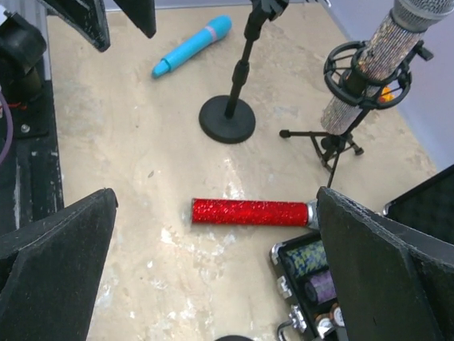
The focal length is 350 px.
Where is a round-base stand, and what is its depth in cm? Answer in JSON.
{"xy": [229, 131], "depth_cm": 64.3}
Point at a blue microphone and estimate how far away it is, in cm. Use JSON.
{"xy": [217, 29], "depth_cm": 76.2}
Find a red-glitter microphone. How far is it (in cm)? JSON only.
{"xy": [240, 212], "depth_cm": 53.8}
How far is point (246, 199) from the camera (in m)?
0.590
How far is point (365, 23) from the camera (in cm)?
87.3
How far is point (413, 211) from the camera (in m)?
0.548
